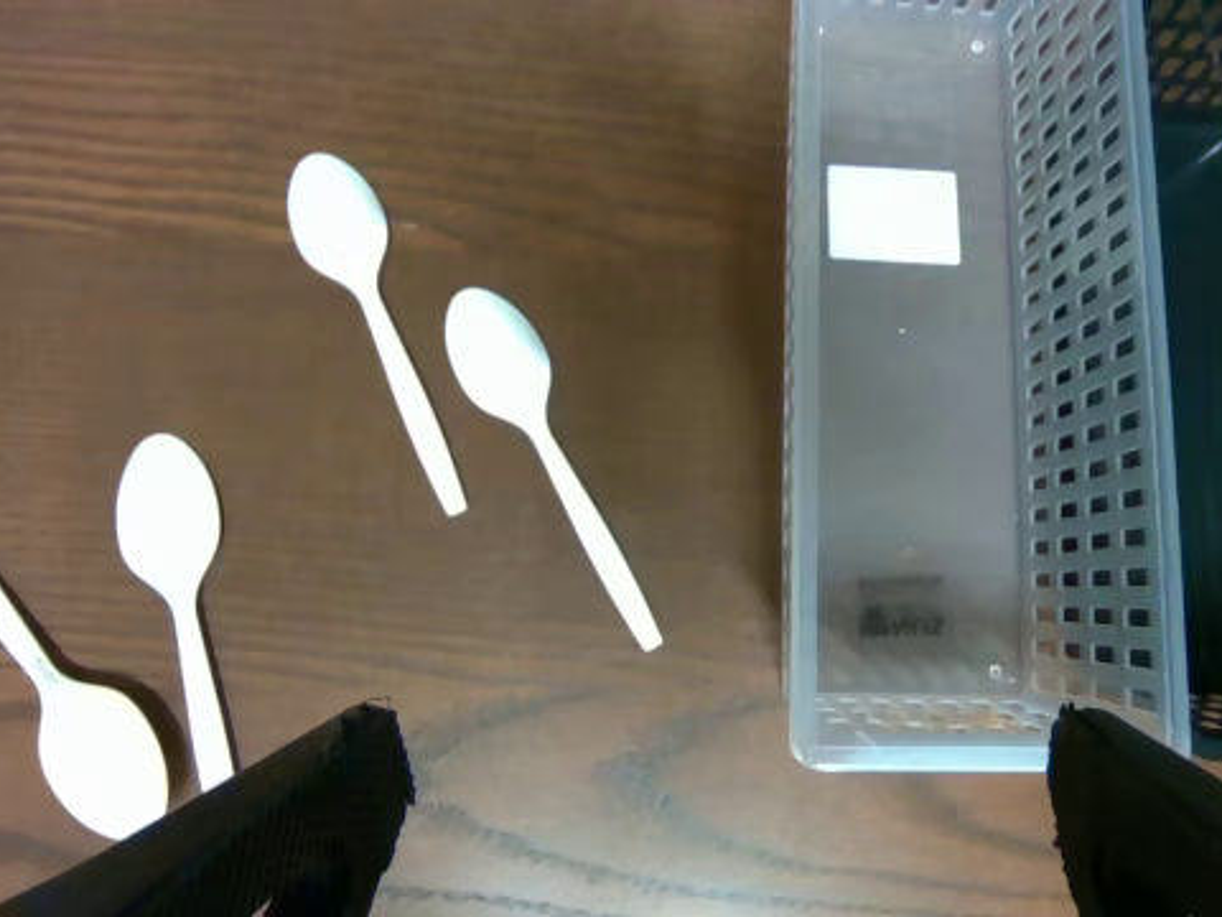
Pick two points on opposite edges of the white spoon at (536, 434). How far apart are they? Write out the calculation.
True size ~ 16.7 cm
Edges: (464, 290), (643, 648)
Apparent size = sqrt((643 - 464)**2 + (648 - 290)**2) = 400 px
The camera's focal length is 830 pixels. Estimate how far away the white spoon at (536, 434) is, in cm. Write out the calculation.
Distance from the camera = focal length * true size / apparent size = 830 * 16.7 / 400 = 34.7 cm
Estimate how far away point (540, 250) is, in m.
0.356
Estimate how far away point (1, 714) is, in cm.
30.5
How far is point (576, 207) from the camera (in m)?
0.361
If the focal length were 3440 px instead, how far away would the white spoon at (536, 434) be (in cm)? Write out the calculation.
Distance from the camera = focal length * true size / apparent size = 3440 * 16.7 / 400 = 143.6 cm
